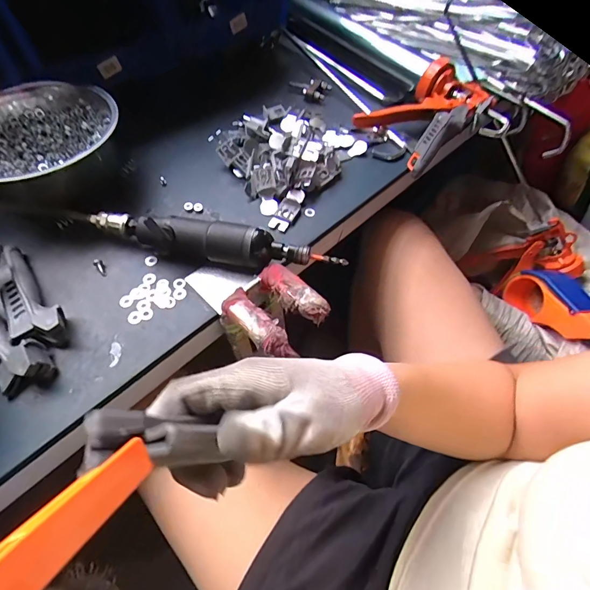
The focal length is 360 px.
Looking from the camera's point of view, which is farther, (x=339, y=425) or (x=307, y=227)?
(x=307, y=227)

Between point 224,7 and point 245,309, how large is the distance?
0.659 metres

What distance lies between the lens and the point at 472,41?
60.3 cm

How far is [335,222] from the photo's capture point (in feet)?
1.415

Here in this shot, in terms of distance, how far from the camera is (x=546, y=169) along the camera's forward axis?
0.781 metres

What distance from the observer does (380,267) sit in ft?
1.768

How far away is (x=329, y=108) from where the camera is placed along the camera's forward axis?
55.8cm

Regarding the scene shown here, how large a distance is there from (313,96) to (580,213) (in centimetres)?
63.5

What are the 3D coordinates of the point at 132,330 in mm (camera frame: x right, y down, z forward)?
(-153, 34, 335)

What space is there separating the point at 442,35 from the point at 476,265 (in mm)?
402

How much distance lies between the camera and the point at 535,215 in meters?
0.691

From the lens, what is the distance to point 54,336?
320mm

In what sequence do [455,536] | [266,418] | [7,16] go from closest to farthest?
1. [266,418]
2. [455,536]
3. [7,16]

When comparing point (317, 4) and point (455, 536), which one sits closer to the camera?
point (455, 536)

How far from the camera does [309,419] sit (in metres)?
0.176

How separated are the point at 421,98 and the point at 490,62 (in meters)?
0.171

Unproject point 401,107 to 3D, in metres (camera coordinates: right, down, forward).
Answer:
(0.148, -0.260, 0.496)

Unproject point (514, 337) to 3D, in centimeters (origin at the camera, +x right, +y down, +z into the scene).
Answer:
(34.6, 6.8, 56.4)

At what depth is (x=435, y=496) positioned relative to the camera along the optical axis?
1.055 feet

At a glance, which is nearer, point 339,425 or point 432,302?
point 339,425

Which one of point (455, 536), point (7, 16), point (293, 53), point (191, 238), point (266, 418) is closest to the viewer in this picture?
point (266, 418)

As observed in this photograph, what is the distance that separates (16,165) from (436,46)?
2.236 feet

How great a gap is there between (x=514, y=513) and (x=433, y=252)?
339mm
